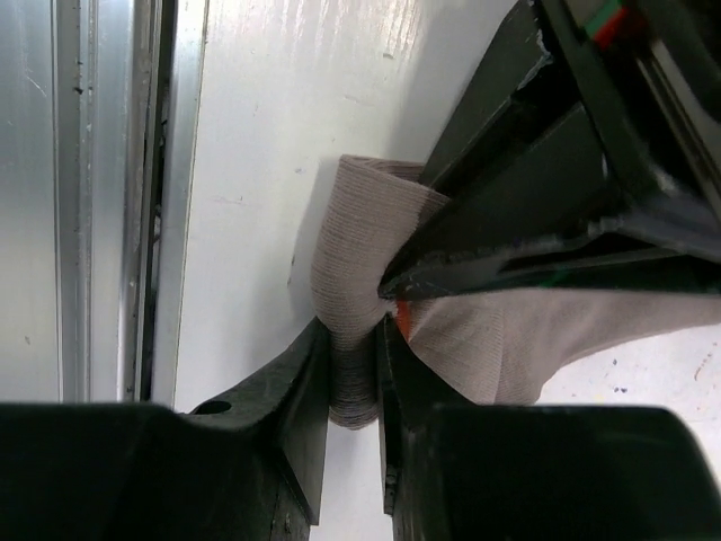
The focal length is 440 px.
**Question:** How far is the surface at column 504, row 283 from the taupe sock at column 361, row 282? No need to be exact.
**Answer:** About 39 millimetres

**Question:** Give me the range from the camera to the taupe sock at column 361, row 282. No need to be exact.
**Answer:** About 125 millimetres

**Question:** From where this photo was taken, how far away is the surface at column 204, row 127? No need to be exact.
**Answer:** About 126 millimetres

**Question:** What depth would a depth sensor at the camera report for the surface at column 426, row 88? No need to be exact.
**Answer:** About 131 millimetres

